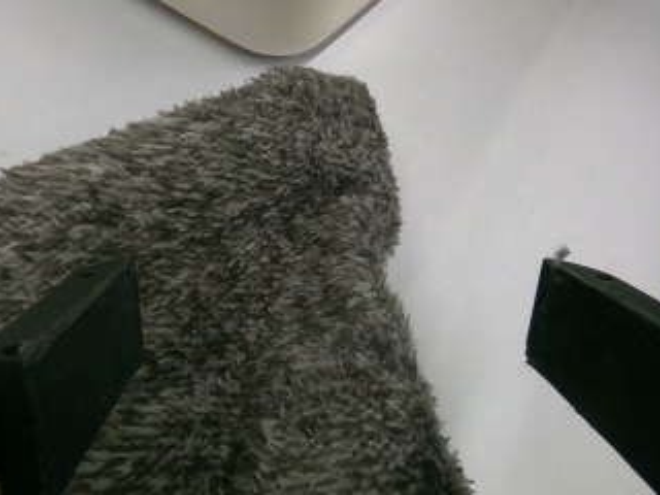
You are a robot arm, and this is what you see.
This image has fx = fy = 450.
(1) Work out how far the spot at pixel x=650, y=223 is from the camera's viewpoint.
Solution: It's 0.217m away.
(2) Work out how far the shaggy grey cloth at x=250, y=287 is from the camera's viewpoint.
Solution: It's 0.121m away.
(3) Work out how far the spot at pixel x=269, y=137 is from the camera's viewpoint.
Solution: It's 0.123m away.
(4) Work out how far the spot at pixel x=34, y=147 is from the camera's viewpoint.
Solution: It's 0.166m away.
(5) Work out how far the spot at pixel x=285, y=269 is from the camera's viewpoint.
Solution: It's 0.130m away.
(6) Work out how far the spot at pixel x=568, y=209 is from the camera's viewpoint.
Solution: It's 0.210m away.
